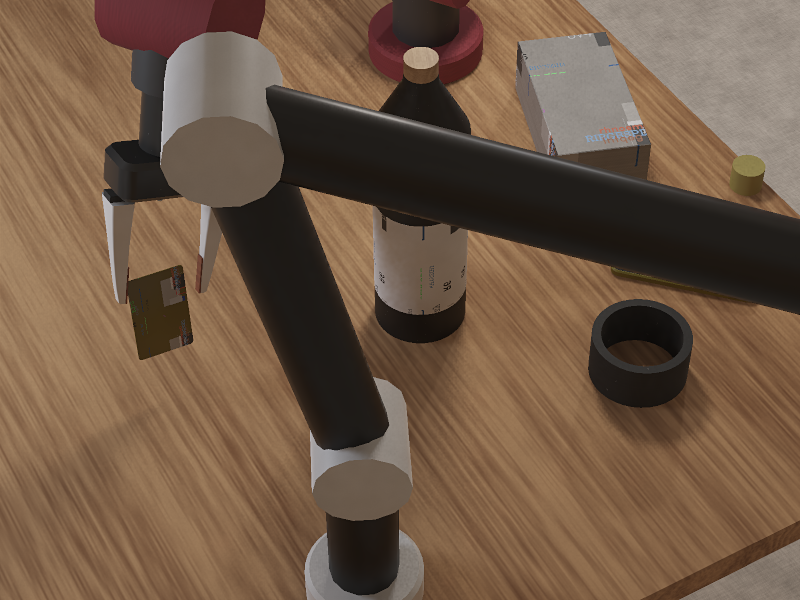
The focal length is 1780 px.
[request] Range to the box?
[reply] 6 feet
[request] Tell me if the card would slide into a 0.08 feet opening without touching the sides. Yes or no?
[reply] no
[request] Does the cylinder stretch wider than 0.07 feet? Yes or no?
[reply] yes
